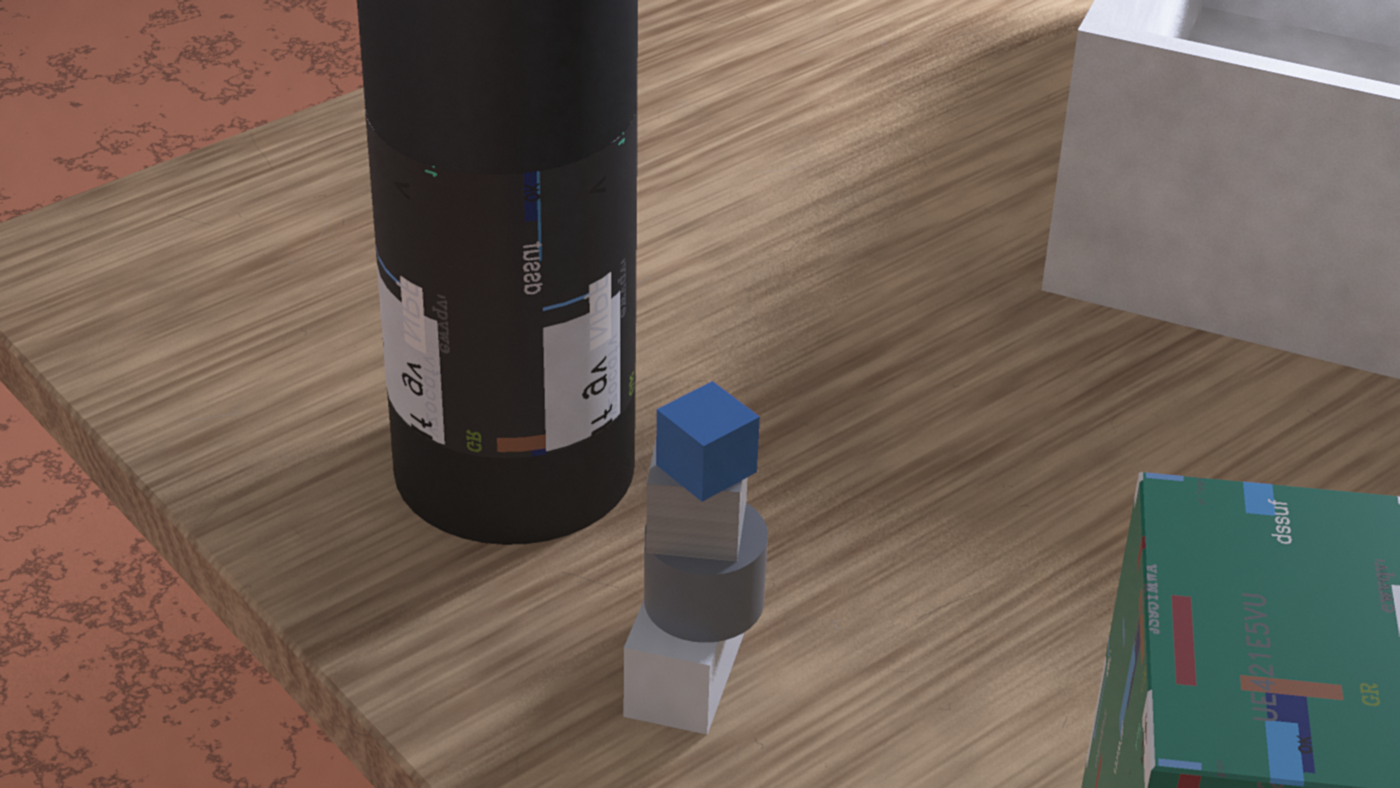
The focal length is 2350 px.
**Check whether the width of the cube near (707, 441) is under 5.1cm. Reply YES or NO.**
YES

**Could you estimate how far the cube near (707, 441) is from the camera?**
roughly 69.8cm

